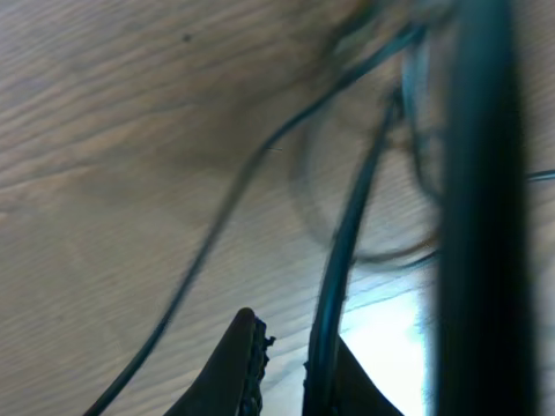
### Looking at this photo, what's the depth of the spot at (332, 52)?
9.8 inches.

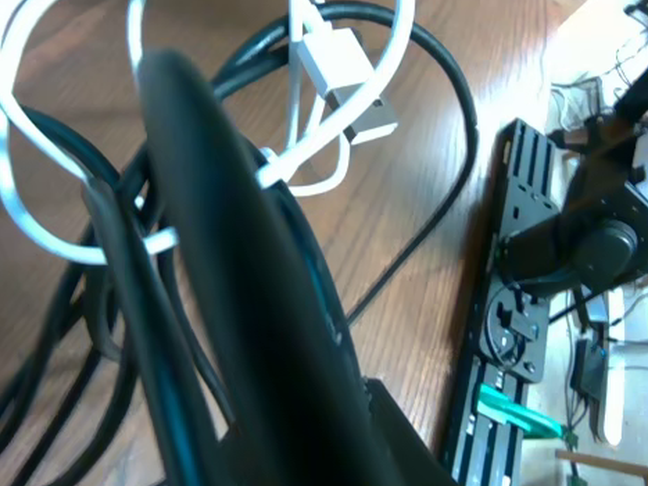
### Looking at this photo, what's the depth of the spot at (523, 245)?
15.1 inches.

